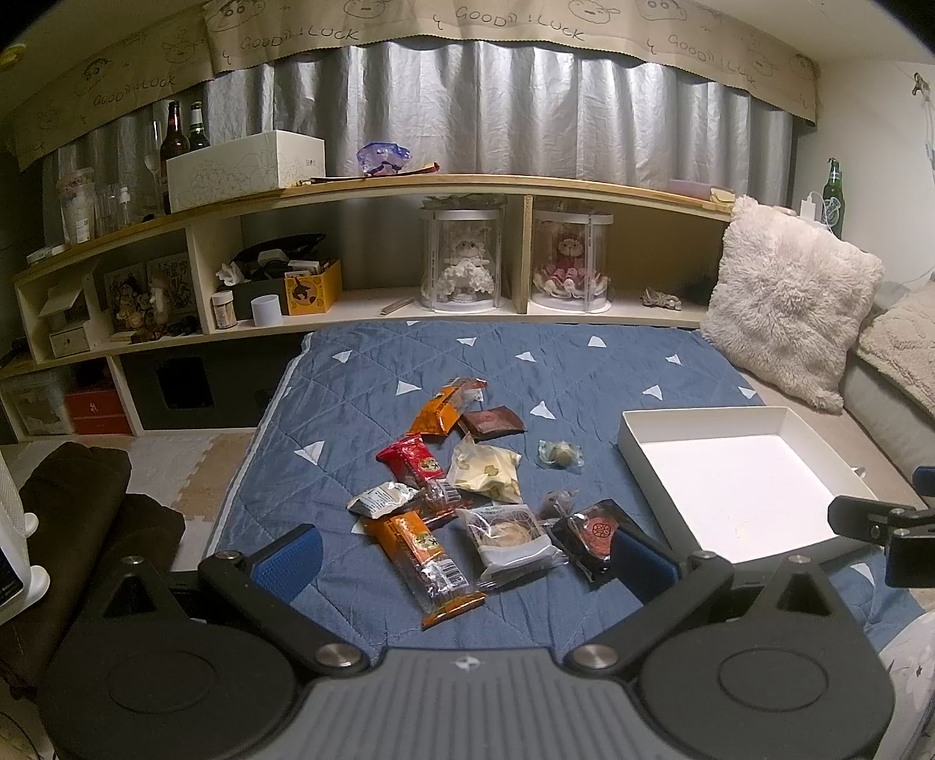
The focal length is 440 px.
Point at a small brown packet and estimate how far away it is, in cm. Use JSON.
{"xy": [488, 423], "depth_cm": 57.5}
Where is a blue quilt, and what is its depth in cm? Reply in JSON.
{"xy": [358, 383], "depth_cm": 64.6}
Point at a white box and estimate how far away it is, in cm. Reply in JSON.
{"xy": [274, 159], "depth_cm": 62.8}
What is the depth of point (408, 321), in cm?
83.8
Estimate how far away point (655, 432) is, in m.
0.566
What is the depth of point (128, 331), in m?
0.881
